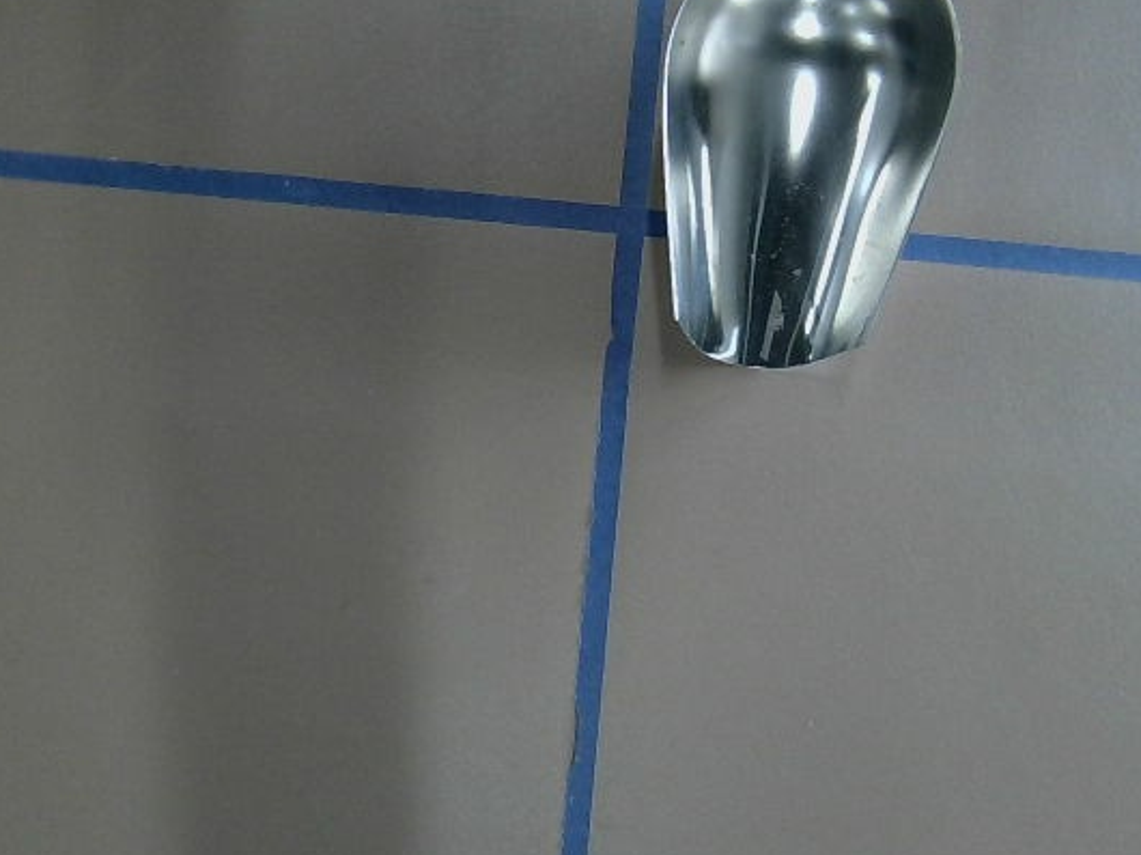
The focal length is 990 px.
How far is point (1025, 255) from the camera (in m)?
0.376
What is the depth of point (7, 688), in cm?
36.4
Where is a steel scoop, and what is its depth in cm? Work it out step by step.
Position in the image: (812, 59)
Edge pixels: (664, 111), (934, 156)
Span in pixels = √((934 − 664)² + (156 − 111)²) = 274 px
Physical span ≈ 9.4 cm
Depth = focal length × physical span ÷ span in pixels = 990 × 9.4 ÷ 274 = 34.0 cm
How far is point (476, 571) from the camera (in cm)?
37.1
